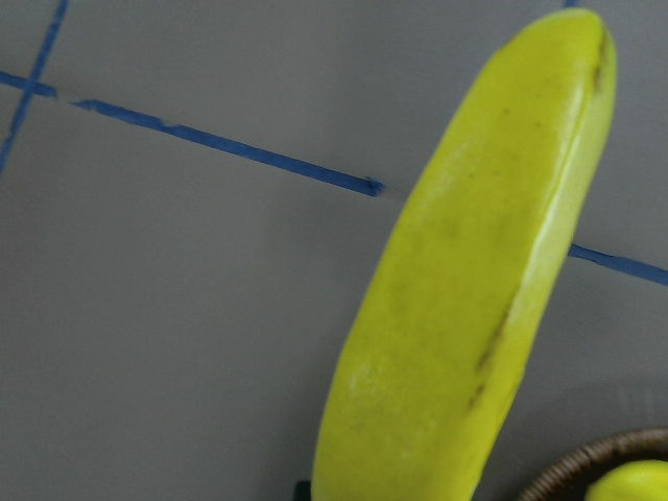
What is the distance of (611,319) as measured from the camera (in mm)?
317

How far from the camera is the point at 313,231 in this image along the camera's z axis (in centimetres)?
35.3

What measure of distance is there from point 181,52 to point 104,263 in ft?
0.584

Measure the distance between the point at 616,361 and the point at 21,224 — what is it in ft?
1.484

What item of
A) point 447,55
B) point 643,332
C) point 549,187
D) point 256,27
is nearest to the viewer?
point 549,187

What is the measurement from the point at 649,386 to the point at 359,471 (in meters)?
0.267

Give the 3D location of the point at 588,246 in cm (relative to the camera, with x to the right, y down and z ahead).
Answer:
(17.0, -0.1, 32.5)

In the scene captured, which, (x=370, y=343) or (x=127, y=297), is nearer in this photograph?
(x=370, y=343)

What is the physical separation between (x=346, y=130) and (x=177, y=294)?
176mm

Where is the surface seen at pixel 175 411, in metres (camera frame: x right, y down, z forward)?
(-0.116, 0.119, 0.352)

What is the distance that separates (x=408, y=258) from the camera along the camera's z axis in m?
0.132

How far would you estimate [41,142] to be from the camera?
0.395 m

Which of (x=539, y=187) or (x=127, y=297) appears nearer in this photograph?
(x=539, y=187)

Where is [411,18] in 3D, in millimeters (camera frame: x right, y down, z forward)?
(57, -174, 363)

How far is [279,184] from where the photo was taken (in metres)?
0.361

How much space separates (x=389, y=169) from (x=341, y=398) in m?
0.240

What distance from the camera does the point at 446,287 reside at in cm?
12.3

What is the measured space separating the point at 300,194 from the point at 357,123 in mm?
68

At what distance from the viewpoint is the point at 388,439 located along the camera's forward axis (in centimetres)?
12.5

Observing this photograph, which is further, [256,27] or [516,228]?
[256,27]

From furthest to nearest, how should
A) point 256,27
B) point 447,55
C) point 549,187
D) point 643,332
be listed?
point 256,27
point 447,55
point 643,332
point 549,187

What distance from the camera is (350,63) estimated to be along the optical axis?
36.5 centimetres

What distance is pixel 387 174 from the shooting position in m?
0.350
